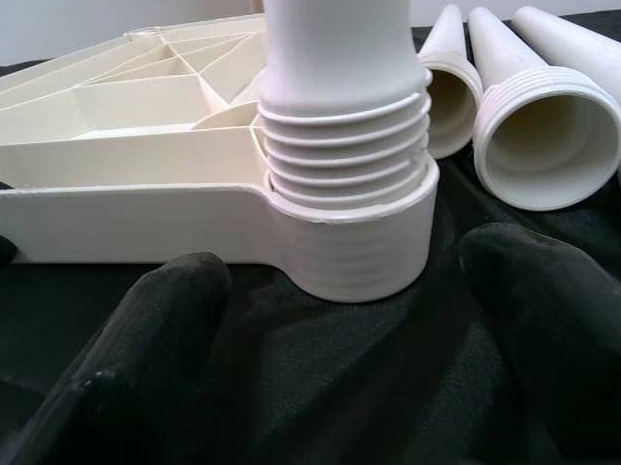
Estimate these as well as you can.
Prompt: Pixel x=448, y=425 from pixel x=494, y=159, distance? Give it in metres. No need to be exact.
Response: 0.12 m

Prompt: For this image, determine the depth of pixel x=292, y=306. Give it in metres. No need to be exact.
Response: 0.13 m

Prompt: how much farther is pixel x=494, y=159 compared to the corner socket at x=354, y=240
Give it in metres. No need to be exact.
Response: 0.06 m

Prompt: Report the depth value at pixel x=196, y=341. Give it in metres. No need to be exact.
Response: 0.08 m

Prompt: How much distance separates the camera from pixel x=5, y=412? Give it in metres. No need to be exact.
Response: 0.11 m

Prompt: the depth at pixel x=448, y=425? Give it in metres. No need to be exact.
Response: 0.09 m

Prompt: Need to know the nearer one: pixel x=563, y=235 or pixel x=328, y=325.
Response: Pixel x=328, y=325

